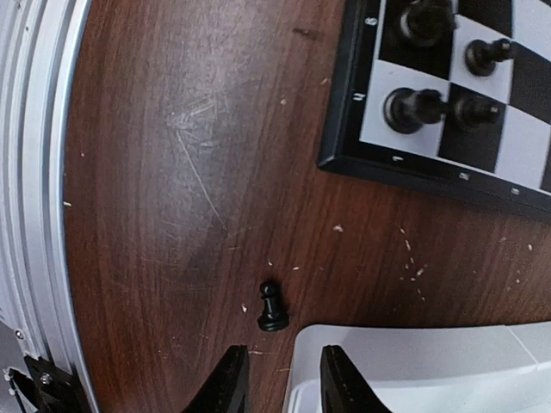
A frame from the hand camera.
**Question:** How far back from the lens is the surface at column 148, row 214 in cm?
**Answer:** 13.8cm.

**Question:** What is the depth value of the surface at column 221, row 176 in cm?
**Answer:** 13.0cm.

**Question:** So how much further back is the surface at column 318, row 63 than the surface at column 479, row 123, then in cm?
**Answer:** 2.4cm.

**Question:** Say the depth of the surface at column 180, row 52. Use cm.
**Answer:** 11.7cm.

**Question:** Estimate the camera's range to the surface at column 196, row 208. Use cm.
**Answer:** 13.5cm.

**Question:** does the surface at column 442, row 144 sit further than 20cm away from the lens
**Answer:** No.

**Question:** Tell me how far it is between the surface at column 148, row 214 and the surface at column 479, row 123. Use cm.
**Answer:** 15.4cm.

**Question:** Measure how far the surface at column 196, row 208 and the surface at column 318, row 63 are from each other. Use cm.
**Answer:** 8.6cm.

